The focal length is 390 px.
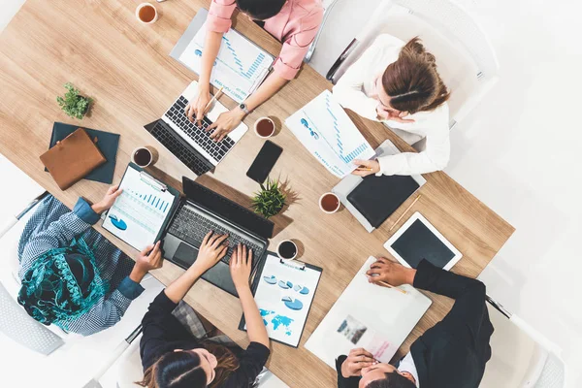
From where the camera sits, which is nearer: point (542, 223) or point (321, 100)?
point (321, 100)

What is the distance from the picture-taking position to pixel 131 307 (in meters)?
2.29

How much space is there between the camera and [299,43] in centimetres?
151

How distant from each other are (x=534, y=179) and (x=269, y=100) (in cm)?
183

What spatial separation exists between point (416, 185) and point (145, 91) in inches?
46.6

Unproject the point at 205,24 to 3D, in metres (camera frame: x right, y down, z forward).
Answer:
(-0.36, -0.71, 1.63)

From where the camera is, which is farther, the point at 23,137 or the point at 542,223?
the point at 542,223

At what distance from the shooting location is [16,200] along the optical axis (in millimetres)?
2441

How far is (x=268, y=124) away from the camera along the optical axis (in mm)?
1566

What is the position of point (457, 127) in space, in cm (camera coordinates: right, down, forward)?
(103, -41, 243)

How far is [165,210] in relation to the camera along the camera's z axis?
62.3 inches

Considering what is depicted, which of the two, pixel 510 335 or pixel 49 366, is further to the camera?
pixel 49 366

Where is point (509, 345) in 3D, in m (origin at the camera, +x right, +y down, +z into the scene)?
(1.03, 0.71, 1.83)

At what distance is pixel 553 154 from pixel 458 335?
63.5 inches

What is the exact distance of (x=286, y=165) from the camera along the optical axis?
1601mm

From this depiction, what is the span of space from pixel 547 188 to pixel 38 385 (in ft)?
11.1

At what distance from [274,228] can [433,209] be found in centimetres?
65

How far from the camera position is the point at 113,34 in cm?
164

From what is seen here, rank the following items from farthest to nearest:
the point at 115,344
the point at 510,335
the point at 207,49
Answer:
the point at 115,344, the point at 510,335, the point at 207,49

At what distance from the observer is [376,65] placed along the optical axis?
1574mm

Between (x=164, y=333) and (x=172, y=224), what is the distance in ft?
1.49

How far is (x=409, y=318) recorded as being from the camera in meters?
1.56

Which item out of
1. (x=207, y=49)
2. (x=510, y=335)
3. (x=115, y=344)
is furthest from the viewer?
(x=115, y=344)
